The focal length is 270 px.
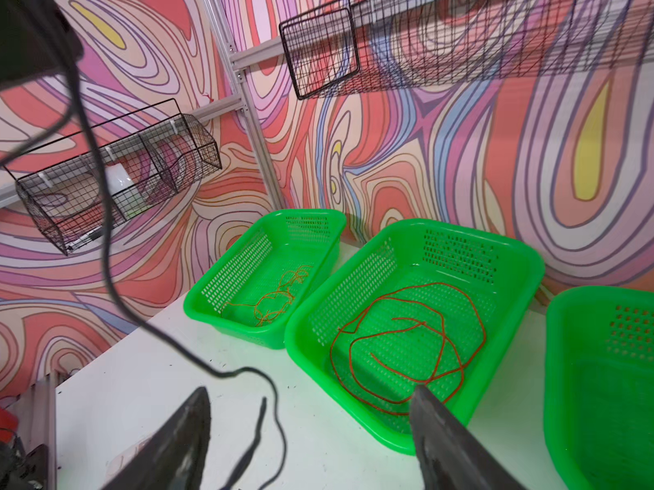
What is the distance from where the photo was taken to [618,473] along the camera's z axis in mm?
317

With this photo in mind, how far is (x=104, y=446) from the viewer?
45.1 centimetres

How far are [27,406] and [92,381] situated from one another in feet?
0.465

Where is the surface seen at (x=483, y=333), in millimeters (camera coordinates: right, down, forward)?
(252, 134, 465)

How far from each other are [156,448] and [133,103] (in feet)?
2.548

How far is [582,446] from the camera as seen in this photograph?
1.109ft

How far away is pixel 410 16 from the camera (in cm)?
43.3

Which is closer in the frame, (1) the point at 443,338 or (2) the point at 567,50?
(2) the point at 567,50

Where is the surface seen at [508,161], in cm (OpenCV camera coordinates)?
(28.1, -12.2, 45.0)

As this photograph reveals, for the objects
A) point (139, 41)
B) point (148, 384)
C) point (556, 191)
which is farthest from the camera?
point (139, 41)

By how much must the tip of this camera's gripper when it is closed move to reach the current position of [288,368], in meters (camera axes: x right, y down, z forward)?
(-0.066, 0.159, 0.400)

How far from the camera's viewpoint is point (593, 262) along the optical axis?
439 mm

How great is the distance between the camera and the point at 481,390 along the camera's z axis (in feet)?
1.042

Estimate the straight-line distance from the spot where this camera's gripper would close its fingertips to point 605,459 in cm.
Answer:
42.5

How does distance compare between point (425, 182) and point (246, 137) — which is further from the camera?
point (246, 137)

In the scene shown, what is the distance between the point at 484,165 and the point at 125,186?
2.162ft

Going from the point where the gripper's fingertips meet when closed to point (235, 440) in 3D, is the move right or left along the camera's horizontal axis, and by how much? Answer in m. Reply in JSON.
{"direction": "left", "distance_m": 0.138}

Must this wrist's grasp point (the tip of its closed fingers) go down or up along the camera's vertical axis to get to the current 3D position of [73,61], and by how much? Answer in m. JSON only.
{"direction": "up", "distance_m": 0.112}

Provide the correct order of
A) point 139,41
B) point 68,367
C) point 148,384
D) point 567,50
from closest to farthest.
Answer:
1. point 567,50
2. point 148,384
3. point 139,41
4. point 68,367

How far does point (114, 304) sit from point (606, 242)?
100.3cm

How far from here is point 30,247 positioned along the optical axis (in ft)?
1.793

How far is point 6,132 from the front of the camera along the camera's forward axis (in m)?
0.484

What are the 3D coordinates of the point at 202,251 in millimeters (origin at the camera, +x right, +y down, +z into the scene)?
(-388, 18, 821)

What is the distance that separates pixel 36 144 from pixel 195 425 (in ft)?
2.412

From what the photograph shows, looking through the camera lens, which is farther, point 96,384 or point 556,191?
point 96,384

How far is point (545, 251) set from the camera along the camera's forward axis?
475mm

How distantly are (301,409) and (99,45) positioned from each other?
0.786 m
